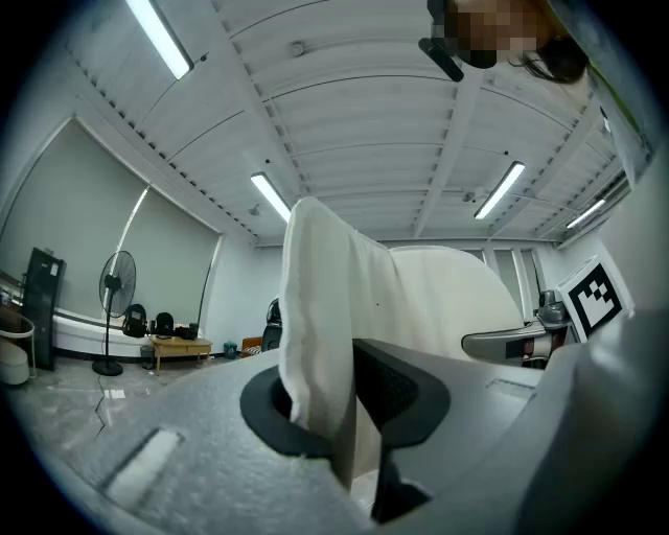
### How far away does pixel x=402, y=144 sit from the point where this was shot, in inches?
57.0

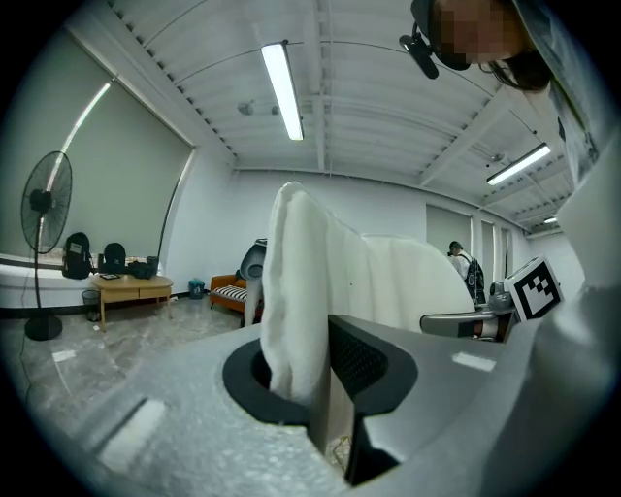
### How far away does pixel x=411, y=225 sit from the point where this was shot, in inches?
96.2

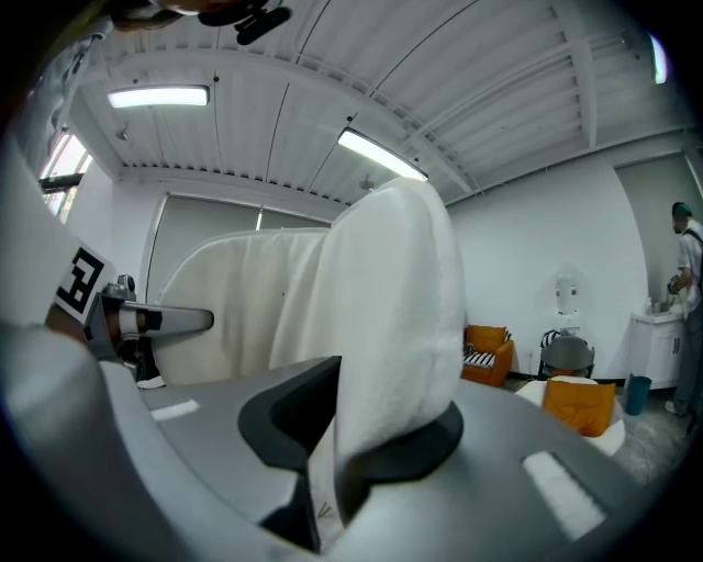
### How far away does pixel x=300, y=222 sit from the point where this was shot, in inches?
115.1

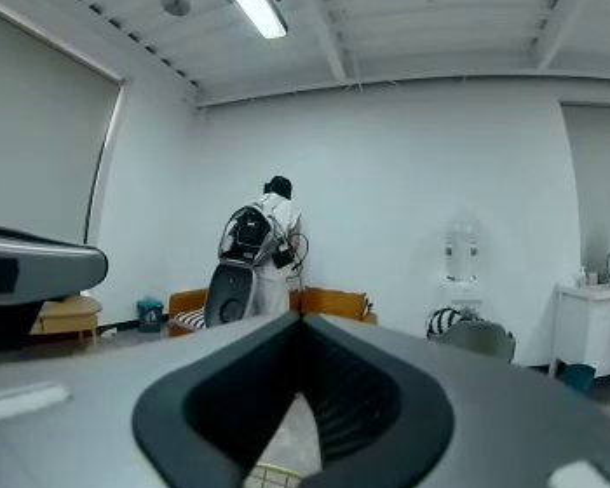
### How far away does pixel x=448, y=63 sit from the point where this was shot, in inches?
73.4

